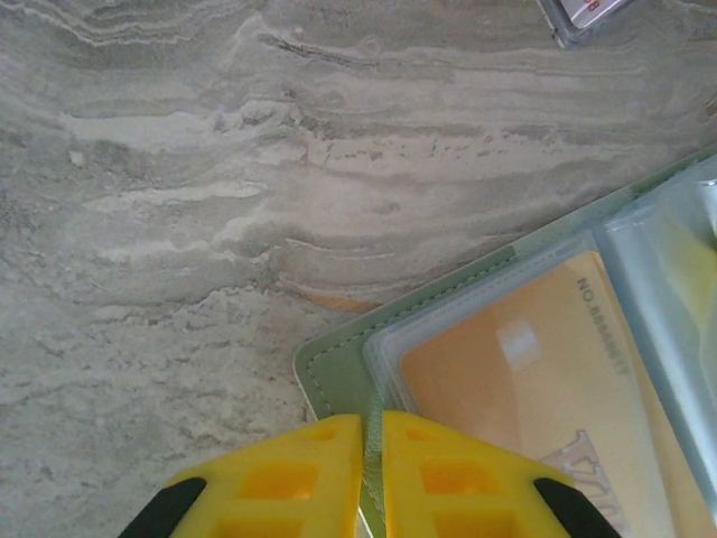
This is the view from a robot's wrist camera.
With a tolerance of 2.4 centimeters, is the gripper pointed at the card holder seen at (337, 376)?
yep

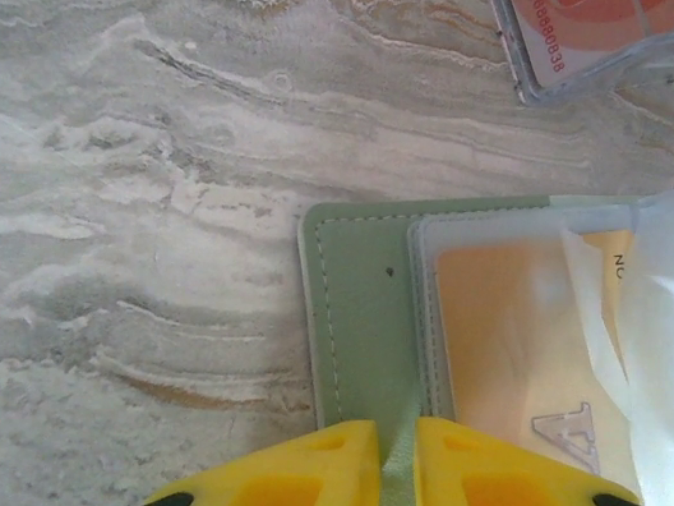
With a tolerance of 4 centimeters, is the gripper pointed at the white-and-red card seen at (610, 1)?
nope

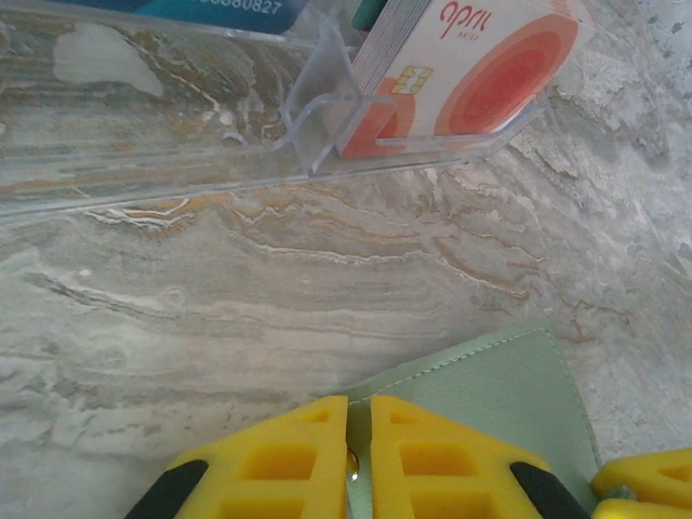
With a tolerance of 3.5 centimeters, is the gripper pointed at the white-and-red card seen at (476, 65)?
nope

